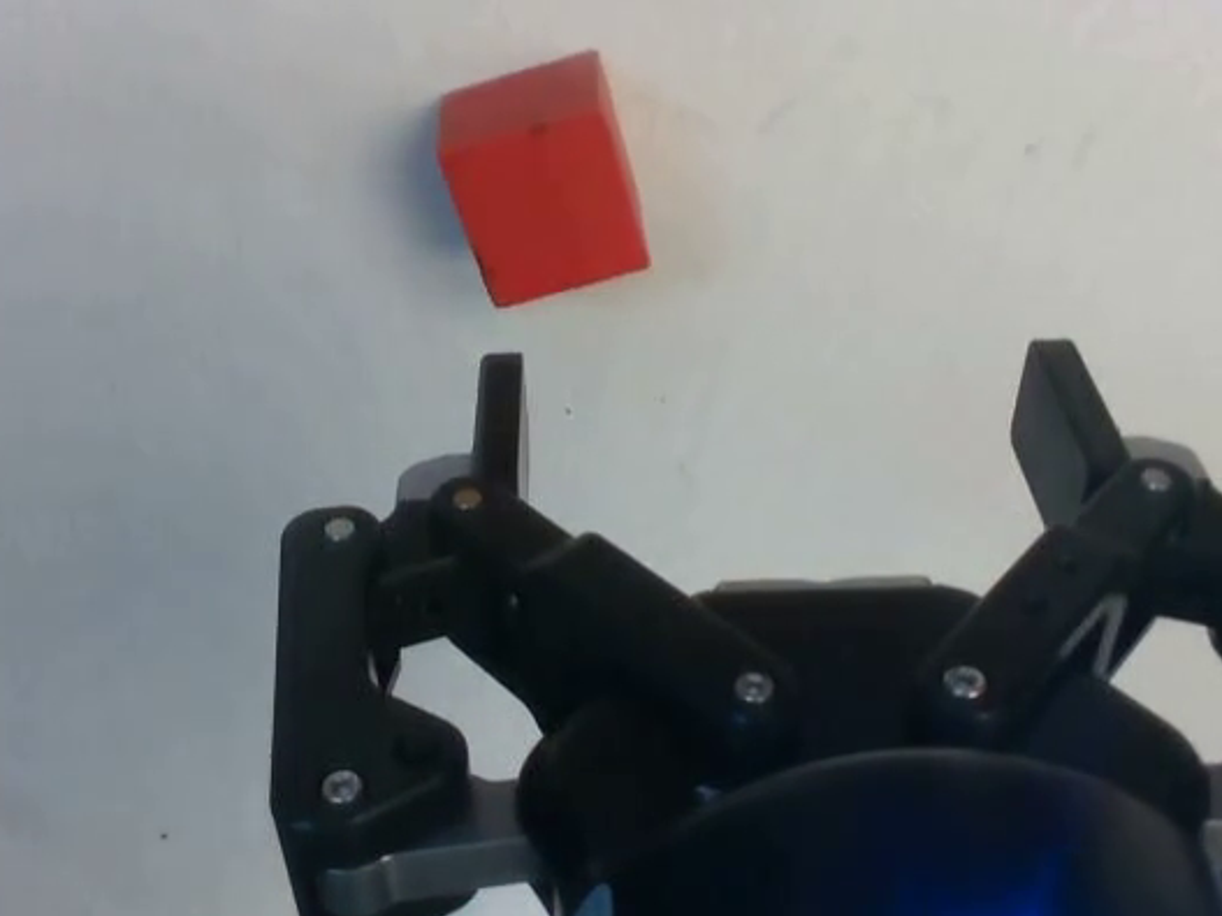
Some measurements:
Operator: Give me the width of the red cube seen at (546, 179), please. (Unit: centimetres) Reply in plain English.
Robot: Probably around 5.1 centimeters.
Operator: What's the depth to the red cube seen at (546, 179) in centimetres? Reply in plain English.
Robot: I'd estimate 39.4 centimeters.
